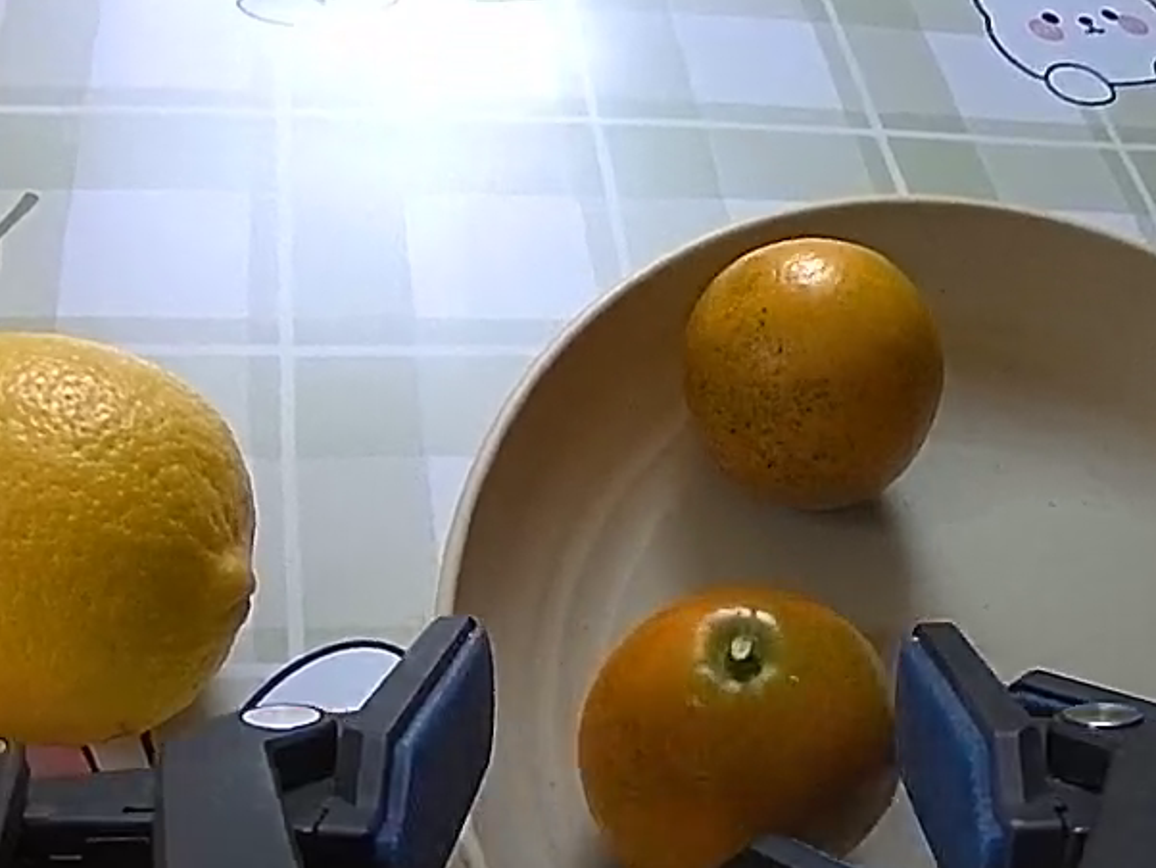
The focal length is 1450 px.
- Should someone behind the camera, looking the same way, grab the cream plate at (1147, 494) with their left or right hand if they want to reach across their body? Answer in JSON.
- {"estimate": "left"}
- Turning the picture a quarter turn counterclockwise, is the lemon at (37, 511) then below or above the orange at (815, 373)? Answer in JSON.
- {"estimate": "below"}
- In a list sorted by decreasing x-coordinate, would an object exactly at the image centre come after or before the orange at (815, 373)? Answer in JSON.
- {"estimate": "after"}
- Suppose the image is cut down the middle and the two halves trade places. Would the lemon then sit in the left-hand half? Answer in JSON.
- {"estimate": "no"}
